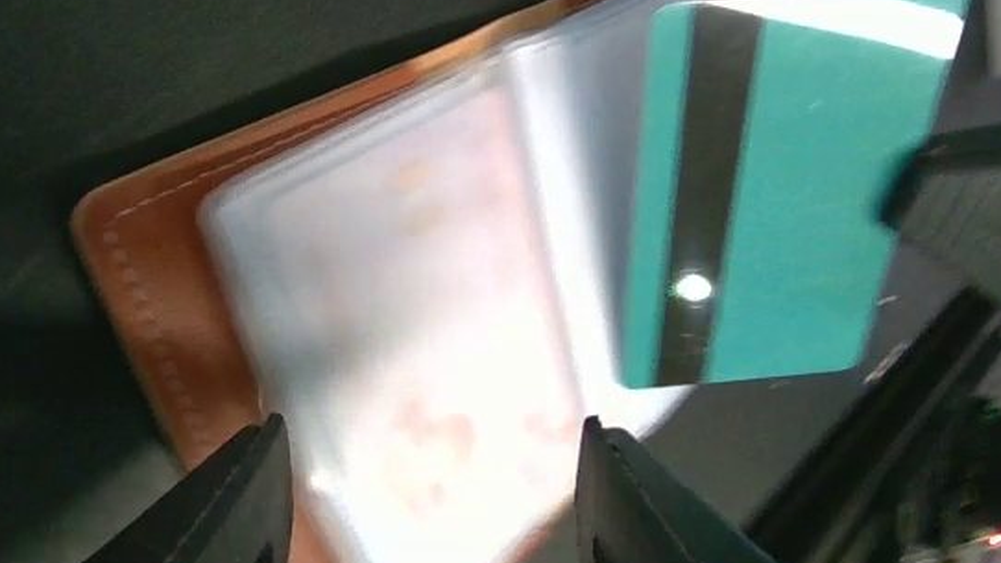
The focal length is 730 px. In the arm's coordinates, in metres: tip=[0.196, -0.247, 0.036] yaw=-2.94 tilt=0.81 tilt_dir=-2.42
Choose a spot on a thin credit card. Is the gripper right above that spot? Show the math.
Thin credit card: at (791, 104)
Going straight down, the gripper lands at: (340, 419)
Error right in the picture ≈ 0.073 m
Error up in the picture ≈ 0.049 m
Picture right, in the arm's axes = (cos(yaw), sin(yaw)) = (cos(-2.94), sin(-2.94)) = (-0.980, -0.200)
Picture up, in the arm's axes = (-sin(yaw), cos(yaw)) = (0.200, -0.980)
Move = error right × picture right + error up × picture up = 0.073 × (-0.980, -0.200) + 0.049 × (0.200, -0.980) = (-0.062, -0.063) m
New position = tip + move = (0.196, -0.247) + (-0.062, -0.063) = (0.134, -0.310) m
Distance to move = √((-0.062)² + (-0.063)²) = 0.088 m
Lined up (within 0.02 m)? 0.088 ≥ 0.02, so no
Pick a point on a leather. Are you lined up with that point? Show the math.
Leather: at (139, 242)
Going straight down, the gripper lands at: (340, 419)
Error right in the picture ≈ -0.028 m
Error up in the picture ≈ 0.029 m
Picture right, in the arm's axes = (cos(yaw), sin(yaw)) = (cos(-2.94), sin(-2.94)) = (-0.980, -0.200)
Picture up, in the arm's axes = (-sin(yaw), cos(yaw)) = (0.200, -0.980)
Move = error right × picture right + error up × picture up = -0.028 × (-0.980, -0.200) + 0.029 × (0.200, -0.980) = (0.033, -0.023) m
New position = tip + move = (0.196, -0.247) + (0.033, -0.023) = (0.229, -0.270) m
Distance to move = √(0.033² + (-0.023)²) = 0.040 m
Lined up (within 0.02 m)? 0.040 ≥ 0.02, so no
